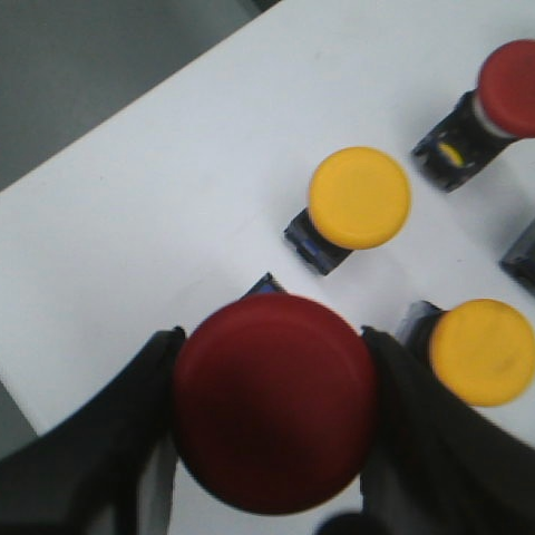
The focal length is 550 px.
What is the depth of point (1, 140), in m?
1.03
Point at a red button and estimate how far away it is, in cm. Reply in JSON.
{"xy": [275, 401], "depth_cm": 10.0}
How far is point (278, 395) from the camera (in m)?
0.10
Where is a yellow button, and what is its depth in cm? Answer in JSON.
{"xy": [484, 346], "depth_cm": 19.1}
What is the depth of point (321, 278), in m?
0.27
